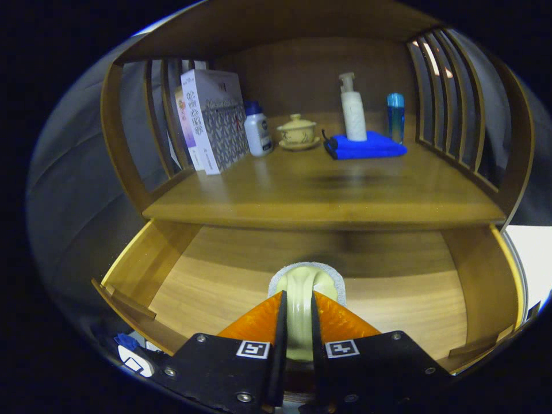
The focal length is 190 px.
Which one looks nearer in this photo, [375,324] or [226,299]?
[375,324]

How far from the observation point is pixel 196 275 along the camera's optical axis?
268mm

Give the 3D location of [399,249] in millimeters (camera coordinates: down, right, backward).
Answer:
(70, 178, -224)

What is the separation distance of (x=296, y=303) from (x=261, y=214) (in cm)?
10.8

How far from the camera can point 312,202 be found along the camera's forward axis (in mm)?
200

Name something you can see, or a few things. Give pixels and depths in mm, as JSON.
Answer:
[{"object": "box", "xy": [214, 118], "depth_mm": 300}, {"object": "countertop", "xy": [321, 190], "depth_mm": 218}, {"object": "pump bottle", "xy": [353, 112], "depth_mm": 311}, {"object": "open drawer", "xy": [211, 282], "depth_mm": 250}, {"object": "blue cloth", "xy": [366, 146], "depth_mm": 284}]

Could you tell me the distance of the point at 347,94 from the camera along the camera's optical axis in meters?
0.294

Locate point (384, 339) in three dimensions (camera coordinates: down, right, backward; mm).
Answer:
(68, 46, -52)

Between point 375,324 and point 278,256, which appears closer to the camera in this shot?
point 375,324

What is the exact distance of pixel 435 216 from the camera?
0.137 meters

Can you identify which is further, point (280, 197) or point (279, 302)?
point (280, 197)

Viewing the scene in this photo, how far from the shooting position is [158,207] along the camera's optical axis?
272mm

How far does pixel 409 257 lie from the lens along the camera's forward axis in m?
0.206

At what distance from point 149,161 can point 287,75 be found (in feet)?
1.245

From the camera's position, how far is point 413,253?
0.686ft

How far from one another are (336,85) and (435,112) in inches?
9.40

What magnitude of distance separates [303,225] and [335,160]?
0.572 ft

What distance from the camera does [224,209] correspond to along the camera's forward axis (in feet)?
0.732
